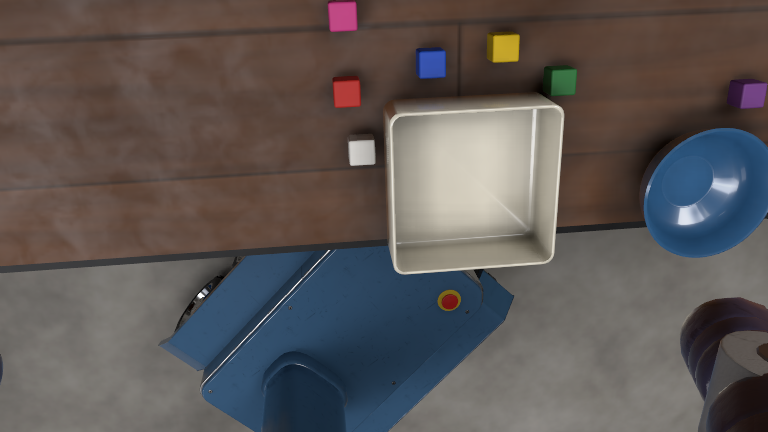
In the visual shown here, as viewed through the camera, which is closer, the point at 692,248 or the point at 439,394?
the point at 692,248

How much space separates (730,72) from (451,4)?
0.26 meters

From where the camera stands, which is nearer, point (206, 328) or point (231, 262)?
point (206, 328)

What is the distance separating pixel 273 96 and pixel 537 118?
8.96 inches

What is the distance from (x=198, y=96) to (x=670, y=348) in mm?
1578

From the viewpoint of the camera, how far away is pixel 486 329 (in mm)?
1422

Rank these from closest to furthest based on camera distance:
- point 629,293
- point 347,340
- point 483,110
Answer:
point 483,110, point 347,340, point 629,293

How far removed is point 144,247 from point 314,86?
210mm

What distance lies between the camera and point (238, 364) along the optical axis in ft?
4.28

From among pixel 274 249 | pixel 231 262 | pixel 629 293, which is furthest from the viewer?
pixel 629 293

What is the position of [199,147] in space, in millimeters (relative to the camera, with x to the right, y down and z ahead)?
(-156, -58, 551)

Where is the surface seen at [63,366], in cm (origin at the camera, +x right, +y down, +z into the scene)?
(-77.7, 36.5, 157.6)

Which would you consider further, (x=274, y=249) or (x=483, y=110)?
(x=274, y=249)

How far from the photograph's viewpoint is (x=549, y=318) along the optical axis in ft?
5.46

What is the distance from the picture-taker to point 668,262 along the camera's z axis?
1636 mm

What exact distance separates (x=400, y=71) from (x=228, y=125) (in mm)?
151

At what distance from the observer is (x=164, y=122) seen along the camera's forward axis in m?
0.54

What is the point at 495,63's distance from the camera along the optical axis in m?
0.55

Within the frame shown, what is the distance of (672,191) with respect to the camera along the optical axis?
1.979 feet

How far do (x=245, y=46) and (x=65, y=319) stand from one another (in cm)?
125.0

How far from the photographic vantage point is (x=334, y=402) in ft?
4.12

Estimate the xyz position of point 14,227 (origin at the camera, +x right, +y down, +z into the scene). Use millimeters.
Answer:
(-319, 10, 561)

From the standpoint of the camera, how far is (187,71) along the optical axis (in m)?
0.53
